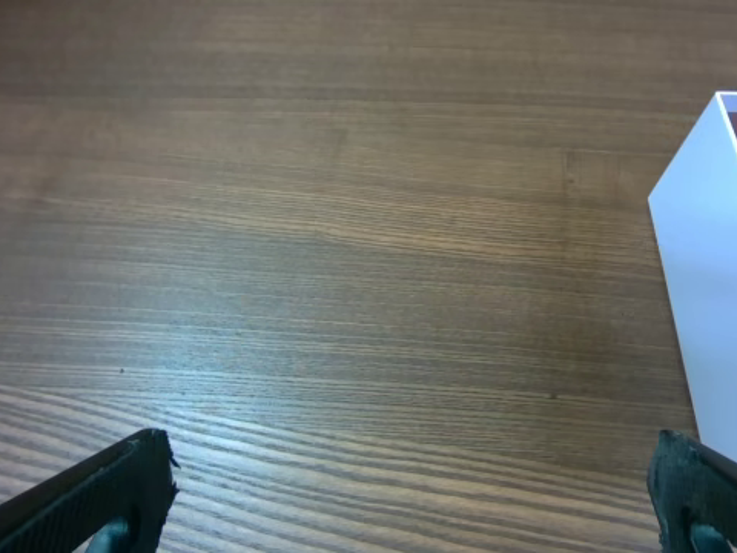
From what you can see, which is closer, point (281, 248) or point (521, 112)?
point (281, 248)

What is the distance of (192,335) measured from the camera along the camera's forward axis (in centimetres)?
30.5

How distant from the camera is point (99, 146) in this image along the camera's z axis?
39.0cm

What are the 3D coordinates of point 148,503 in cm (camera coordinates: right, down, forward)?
(-3.8, 4.0, 9.0)

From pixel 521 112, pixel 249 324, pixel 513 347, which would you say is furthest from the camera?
pixel 521 112

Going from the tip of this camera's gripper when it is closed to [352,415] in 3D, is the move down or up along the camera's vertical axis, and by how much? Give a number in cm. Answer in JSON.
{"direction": "down", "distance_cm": 4.1}

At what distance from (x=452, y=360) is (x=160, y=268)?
19.4 cm

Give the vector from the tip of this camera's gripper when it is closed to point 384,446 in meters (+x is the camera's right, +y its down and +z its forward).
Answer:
(0.001, 0.056, 0.168)

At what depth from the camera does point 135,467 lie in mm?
87

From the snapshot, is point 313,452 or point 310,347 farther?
point 310,347

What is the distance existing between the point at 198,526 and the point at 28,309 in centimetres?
17.7

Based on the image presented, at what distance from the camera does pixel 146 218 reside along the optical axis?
35.2cm

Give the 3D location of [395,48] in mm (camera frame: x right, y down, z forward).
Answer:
(23, -193, 421)

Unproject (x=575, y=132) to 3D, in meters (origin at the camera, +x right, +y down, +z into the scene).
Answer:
(0.154, -0.107, 0.359)

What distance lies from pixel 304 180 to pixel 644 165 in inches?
9.53

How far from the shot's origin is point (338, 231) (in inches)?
13.12

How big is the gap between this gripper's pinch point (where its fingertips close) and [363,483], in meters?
0.176

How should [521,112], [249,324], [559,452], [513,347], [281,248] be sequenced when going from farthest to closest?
1. [521,112]
2. [281,248]
3. [249,324]
4. [513,347]
5. [559,452]

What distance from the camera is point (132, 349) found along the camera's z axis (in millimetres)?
304

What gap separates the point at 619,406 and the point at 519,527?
0.279 feet

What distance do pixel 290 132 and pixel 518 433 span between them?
266 millimetres

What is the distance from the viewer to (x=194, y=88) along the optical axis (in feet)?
1.360

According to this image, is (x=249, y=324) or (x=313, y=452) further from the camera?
(x=249, y=324)

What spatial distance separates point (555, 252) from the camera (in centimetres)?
31.1

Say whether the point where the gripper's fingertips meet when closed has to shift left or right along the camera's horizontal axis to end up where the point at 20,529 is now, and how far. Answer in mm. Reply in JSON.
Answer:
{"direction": "left", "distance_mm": 50}

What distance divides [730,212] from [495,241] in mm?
132

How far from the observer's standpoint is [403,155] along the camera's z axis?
14.21 inches
